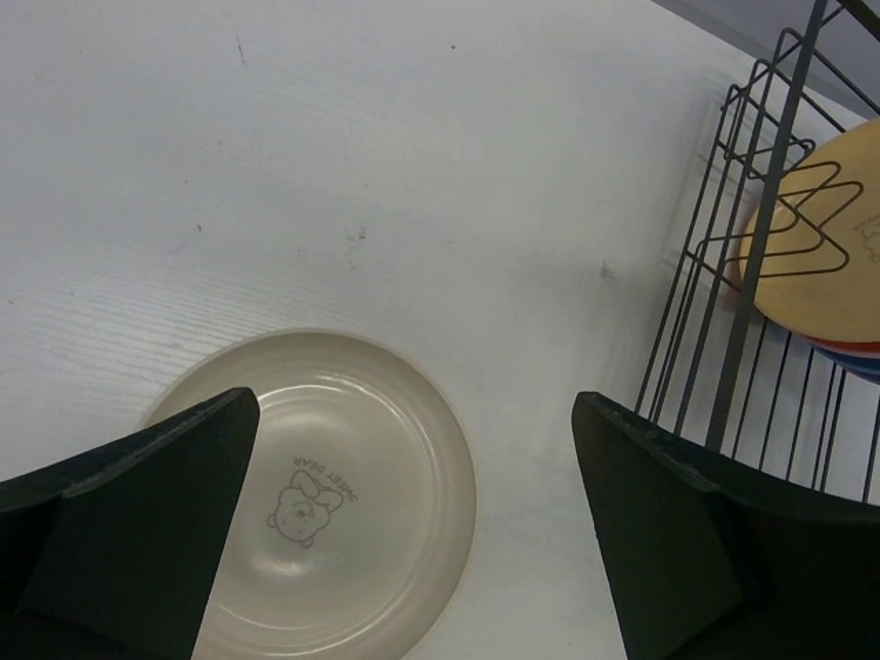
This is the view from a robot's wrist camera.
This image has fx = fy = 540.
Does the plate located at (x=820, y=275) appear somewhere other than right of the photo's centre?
no
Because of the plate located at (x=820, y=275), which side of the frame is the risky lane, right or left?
right
